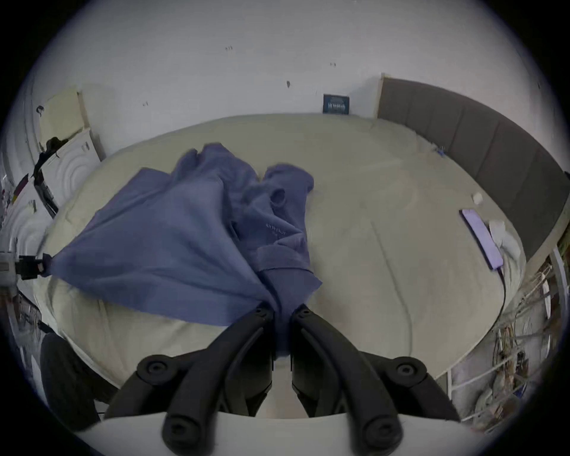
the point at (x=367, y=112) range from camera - 90.2cm
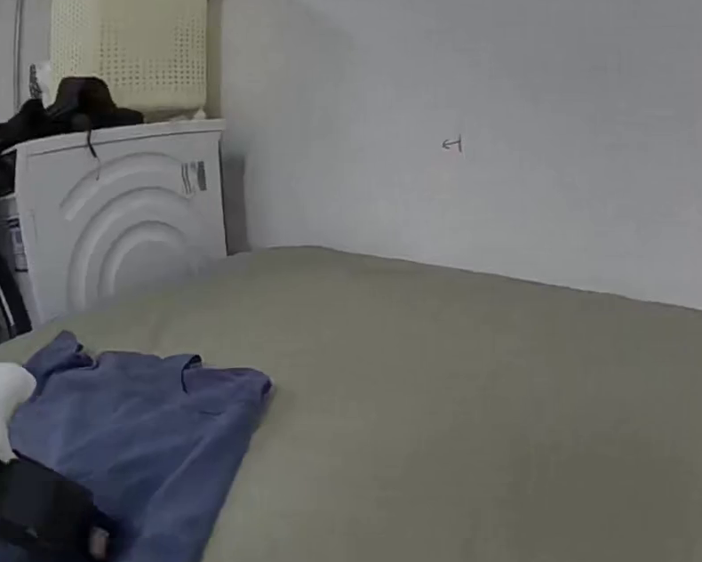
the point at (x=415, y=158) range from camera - 115.9cm
